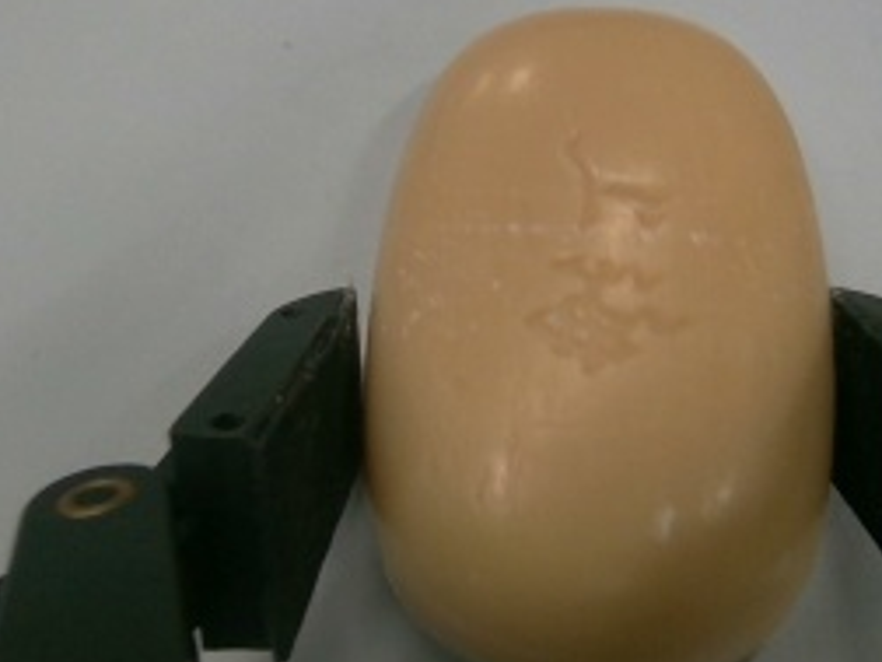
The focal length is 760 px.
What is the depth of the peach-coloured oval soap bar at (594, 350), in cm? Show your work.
Actual span ≈ 5.1 cm
Opposite edges: (369, 350), (831, 350)
Apparent span = 831 − 369 = 462 px
Distance from the camera = focal length × actual span / apparent span = 760 × 5.1 / 462 = 8.4 cm
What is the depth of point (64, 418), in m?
0.11
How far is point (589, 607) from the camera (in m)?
0.07
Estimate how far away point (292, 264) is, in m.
0.12
